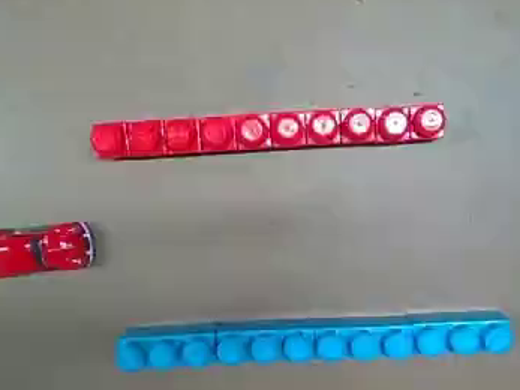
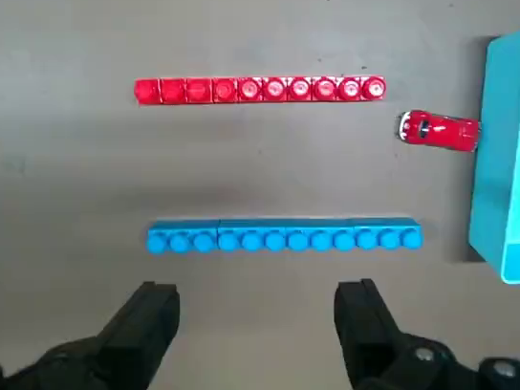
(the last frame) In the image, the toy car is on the right.
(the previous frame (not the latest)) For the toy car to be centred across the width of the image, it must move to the right.
